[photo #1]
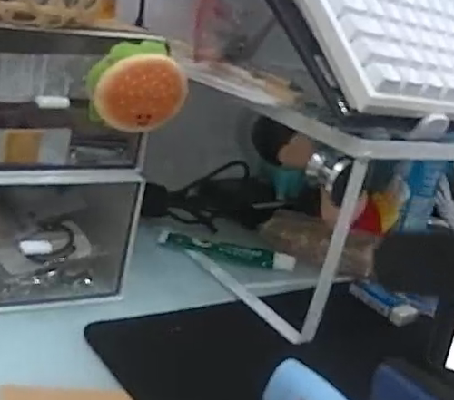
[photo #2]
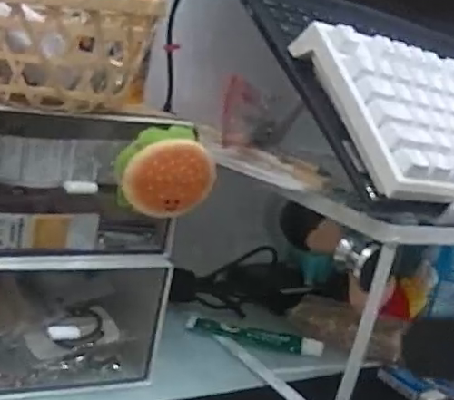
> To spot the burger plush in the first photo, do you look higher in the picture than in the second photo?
yes
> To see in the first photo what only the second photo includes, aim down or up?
up
